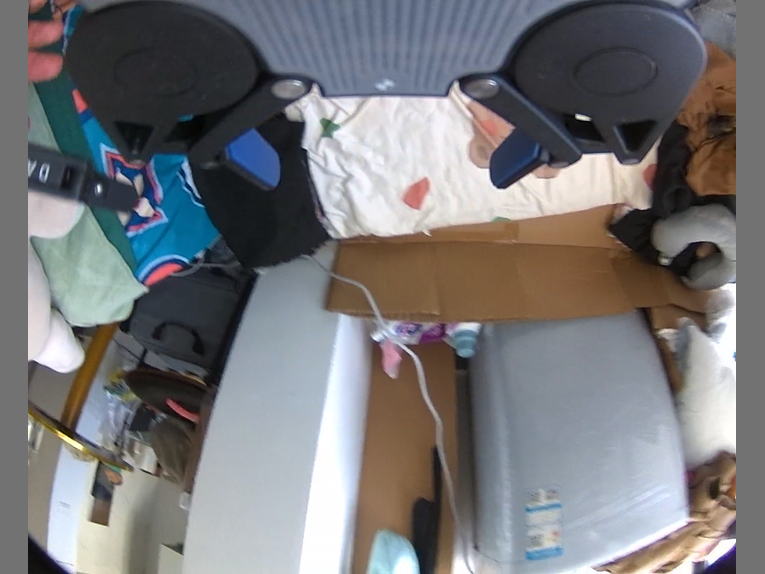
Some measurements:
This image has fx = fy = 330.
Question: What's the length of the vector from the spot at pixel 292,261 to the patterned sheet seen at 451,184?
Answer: 16.8 inches.

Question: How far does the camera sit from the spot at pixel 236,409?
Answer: 21.1 inches.

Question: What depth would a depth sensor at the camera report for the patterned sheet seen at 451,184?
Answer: 26.2 inches.

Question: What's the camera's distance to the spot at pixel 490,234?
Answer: 30.6 inches.

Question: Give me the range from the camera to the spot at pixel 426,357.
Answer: 36.5 inches.

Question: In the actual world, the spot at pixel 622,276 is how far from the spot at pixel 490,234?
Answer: 15.9 inches.

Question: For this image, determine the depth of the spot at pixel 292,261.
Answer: 31.2 inches.

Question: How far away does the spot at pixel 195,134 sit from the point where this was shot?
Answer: 3.1 inches.

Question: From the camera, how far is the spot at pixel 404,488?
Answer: 25.9 inches.

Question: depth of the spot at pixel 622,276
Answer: 27.8 inches.

